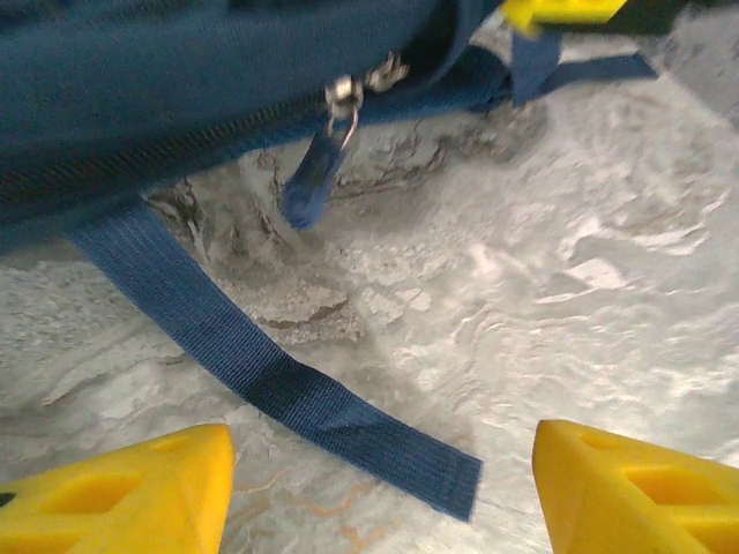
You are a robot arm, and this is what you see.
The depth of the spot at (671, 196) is 29.7 cm.
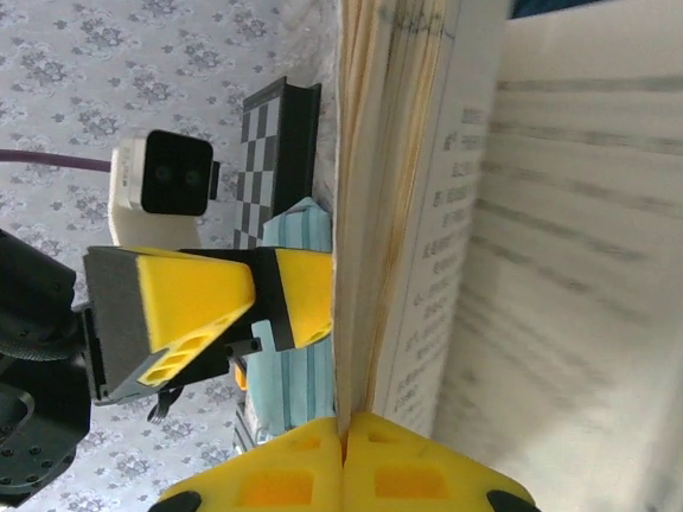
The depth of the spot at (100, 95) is 61.7 cm.
